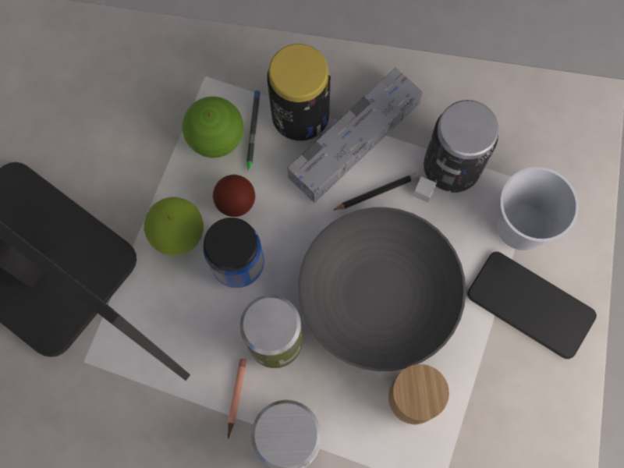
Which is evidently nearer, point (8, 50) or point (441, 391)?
point (441, 391)

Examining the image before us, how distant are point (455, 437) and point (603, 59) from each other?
1.165m

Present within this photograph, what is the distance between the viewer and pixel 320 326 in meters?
1.048

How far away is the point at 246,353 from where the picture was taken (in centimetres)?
106.6

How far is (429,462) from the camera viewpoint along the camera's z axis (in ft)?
3.381

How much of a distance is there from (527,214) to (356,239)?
219mm

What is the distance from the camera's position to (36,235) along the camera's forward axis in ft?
3.600

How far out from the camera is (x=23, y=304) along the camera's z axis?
1074 millimetres

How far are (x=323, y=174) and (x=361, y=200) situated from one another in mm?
63

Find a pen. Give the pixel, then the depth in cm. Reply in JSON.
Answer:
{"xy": [236, 395], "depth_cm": 104.4}

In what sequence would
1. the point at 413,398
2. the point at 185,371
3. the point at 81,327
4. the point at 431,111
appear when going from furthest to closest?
the point at 431,111, the point at 81,327, the point at 413,398, the point at 185,371

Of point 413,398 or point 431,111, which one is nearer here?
point 413,398

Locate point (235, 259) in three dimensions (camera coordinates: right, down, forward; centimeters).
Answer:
(-8.6, 2.9, 100.1)

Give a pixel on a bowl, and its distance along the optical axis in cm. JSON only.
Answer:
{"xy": [381, 288], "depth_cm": 108.3}

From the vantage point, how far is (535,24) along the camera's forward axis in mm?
1936

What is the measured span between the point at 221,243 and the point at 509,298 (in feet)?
1.171

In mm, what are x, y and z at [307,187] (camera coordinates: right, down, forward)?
(-5, -57, 1083)

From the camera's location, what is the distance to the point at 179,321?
3.534 ft

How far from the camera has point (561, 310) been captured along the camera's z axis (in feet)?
3.511
